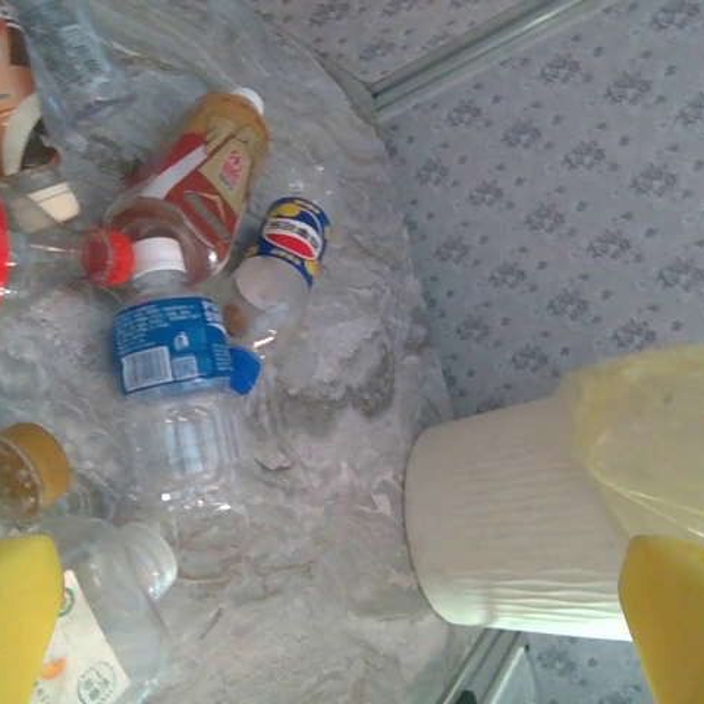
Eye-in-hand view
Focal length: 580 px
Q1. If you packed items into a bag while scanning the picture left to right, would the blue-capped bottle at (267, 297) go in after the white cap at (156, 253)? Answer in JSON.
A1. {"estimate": "yes"}

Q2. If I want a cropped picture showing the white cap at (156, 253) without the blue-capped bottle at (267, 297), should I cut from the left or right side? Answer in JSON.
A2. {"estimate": "right"}

